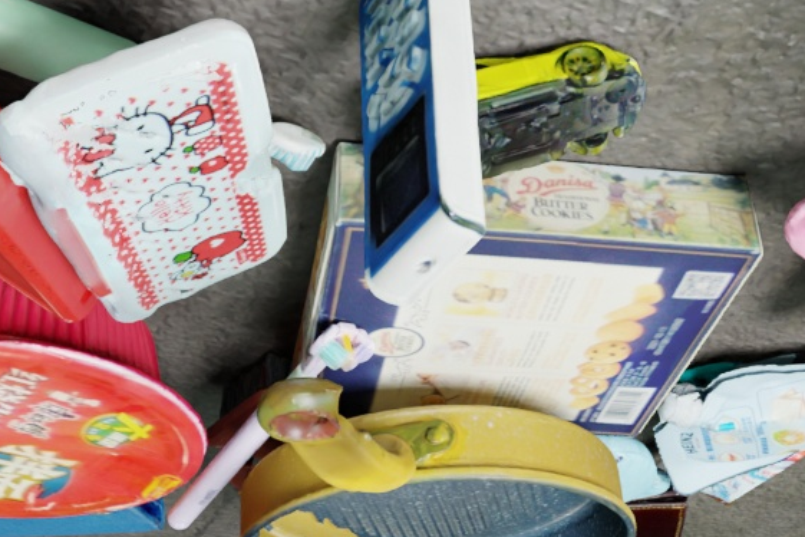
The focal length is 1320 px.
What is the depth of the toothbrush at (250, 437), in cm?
62.2
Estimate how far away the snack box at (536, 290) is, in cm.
60.9
